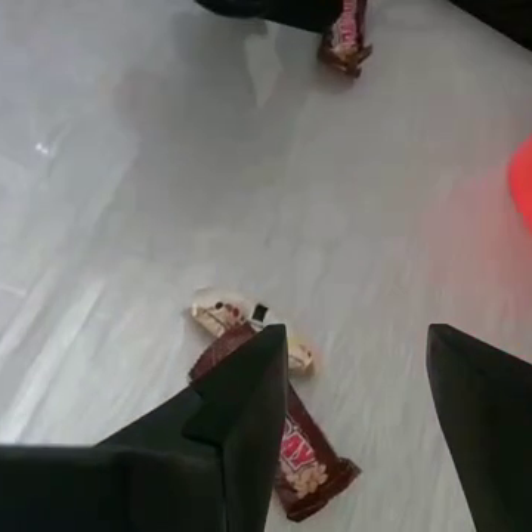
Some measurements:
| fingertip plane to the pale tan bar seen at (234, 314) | 13.1cm |
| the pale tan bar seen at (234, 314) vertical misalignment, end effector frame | down 5.1cm |
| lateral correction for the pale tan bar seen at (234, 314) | left |
